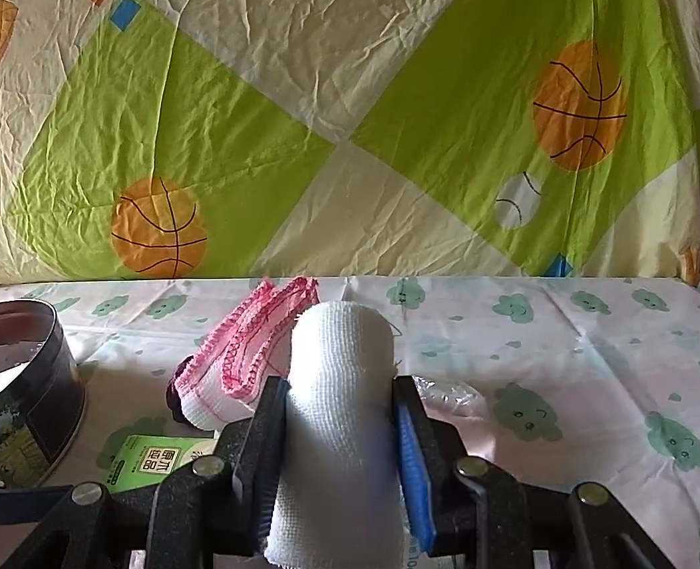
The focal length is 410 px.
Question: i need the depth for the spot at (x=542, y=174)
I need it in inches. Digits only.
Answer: 17.3

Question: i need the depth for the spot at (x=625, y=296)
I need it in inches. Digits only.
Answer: 16.2

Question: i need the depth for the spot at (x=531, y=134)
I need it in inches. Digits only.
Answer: 16.7

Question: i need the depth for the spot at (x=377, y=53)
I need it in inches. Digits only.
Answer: 15.4

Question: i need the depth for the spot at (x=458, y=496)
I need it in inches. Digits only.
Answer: 2.8

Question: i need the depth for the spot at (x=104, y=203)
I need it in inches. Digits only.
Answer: 18.6

